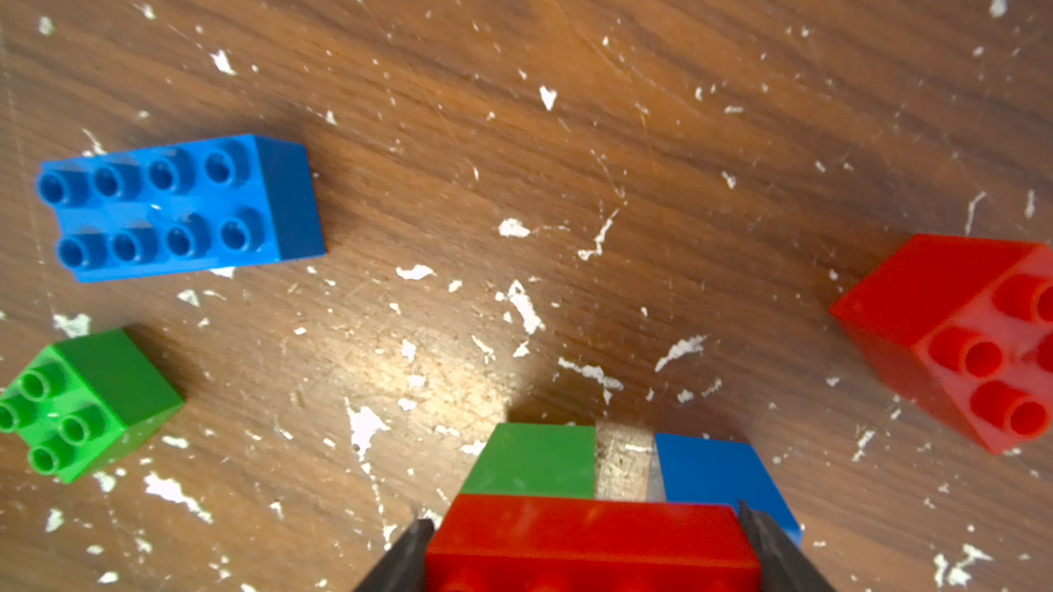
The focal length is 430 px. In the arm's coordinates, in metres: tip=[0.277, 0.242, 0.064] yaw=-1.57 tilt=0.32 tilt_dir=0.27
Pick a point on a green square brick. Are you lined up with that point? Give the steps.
Green square brick: pixel (537, 460)
Going straight down, the gripper lands at: (578, 545)
Offset right in the image ≈ -0.013 m
Offset up in the image ≈ 0.009 m
Image right, in the arm's axes = (cos(yaw), sin(yaw)) = (cos(-1.57), sin(-1.57)) = (0.001, -1.000)
Image up, in the arm's axes = (-sin(yaw), cos(yaw)) = (1.000, 0.001)
Move = offset right × image right + offset up × image up = -0.013 × (0.001, -1.000) + 0.009 × (1.000, 0.001) = (0.009, 0.013) m
Target = tip + move = (0.277, 0.242) + (0.009, 0.013) = (0.286, 0.255) m
Length of the move = √(0.009² + 0.013²) = 0.016 m
Lined up (within 0.02 m)? 0.016 < 0.02, so yes
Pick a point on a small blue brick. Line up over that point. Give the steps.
Small blue brick: pixel (204, 205)
Going straight down, the gripper lands at: (578, 545)
Offset right in the image ≈ -0.104 m
Offset up in the image ≈ 0.071 m
Image right, in the arm's axes = (cos(yaw), sin(yaw)) = (cos(-1.57), sin(-1.57)) = (0.001, -1.000)
Image up, in the arm's axes = (-sin(yaw), cos(yaw)) = (1.000, 0.001)
Move = offset right × image right + offset up × image up = -0.104 × (0.001, -1.000) + 0.071 × (1.000, 0.001) = (0.071, 0.104) m
Target = tip + move = (0.277, 0.242) + (0.071, 0.104) = (0.348, 0.346) m
Length of the move = √(0.071² + 0.104²) = 0.126 m
Lined up already (within 0.02 m)? 0.126 ≥ 0.02, so no
